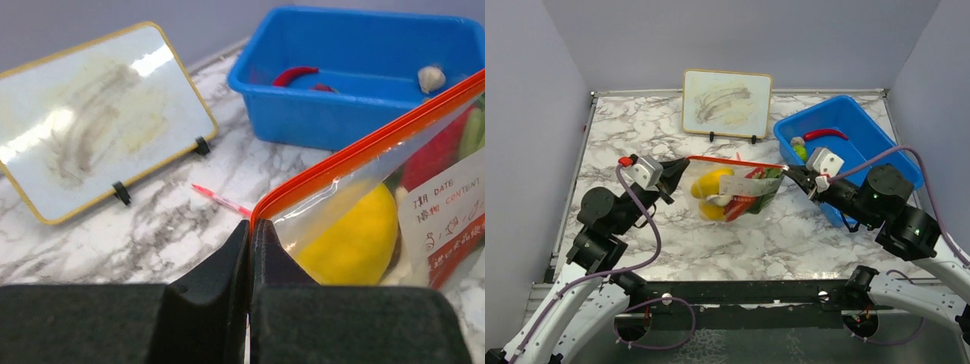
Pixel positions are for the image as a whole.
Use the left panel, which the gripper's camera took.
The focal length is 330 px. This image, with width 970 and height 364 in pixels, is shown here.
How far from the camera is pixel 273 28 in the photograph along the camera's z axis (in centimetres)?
63.7

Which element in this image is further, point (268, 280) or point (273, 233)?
point (273, 233)

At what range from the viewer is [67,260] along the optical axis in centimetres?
46.3

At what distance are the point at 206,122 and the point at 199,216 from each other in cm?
16.8

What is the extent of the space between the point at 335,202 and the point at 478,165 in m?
0.104

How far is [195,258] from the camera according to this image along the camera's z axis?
441 millimetres

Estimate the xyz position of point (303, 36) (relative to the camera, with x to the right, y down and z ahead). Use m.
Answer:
(0.128, -0.304, 0.680)

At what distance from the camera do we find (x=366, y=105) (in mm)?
430

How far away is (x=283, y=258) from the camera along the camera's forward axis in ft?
0.314

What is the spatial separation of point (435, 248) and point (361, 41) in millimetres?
565

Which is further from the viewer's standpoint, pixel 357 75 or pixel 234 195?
pixel 357 75

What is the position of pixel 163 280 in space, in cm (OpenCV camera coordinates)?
(-9.9, 12.6, 42.7)

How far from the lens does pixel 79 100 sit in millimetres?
502

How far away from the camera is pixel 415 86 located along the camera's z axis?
0.643 meters

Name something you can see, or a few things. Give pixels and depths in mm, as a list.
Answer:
- pepper (358, 238): 169 mm

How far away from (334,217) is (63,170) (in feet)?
1.462

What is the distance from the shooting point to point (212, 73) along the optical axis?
75.6 cm

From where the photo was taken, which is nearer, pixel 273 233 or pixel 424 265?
pixel 273 233
